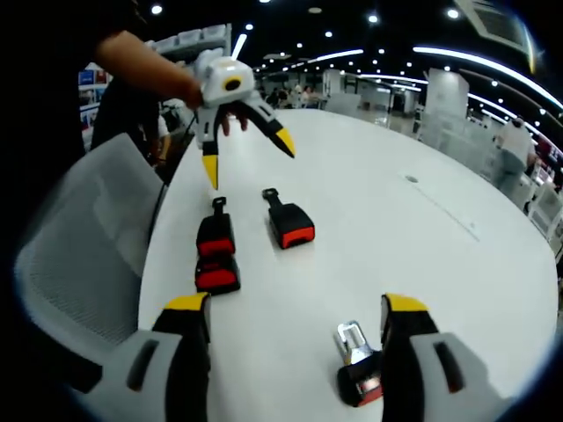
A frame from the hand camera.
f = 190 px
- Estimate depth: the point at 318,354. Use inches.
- 5.4 inches.
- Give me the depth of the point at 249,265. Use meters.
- 0.225 meters.
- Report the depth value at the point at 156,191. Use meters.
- 0.376 meters.
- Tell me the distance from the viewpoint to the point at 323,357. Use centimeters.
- 13.5 centimeters.
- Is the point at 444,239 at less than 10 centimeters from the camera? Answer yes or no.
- No.
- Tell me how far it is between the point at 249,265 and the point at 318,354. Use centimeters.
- 13.5 centimeters.
